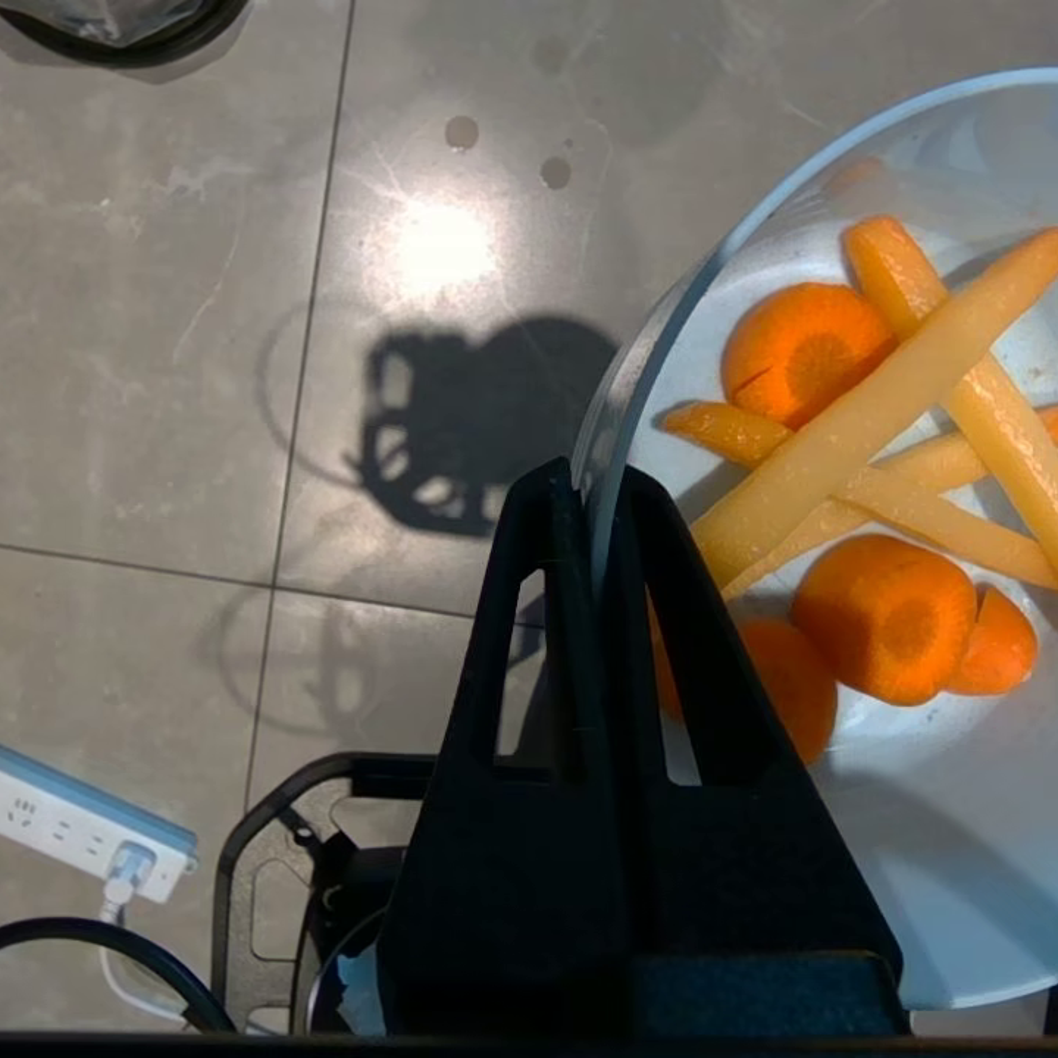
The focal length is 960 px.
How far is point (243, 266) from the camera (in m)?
0.72
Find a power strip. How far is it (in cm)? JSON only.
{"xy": [3, 791], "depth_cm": 77.7}
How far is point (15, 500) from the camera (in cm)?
74.9
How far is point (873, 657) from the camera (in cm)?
15.6
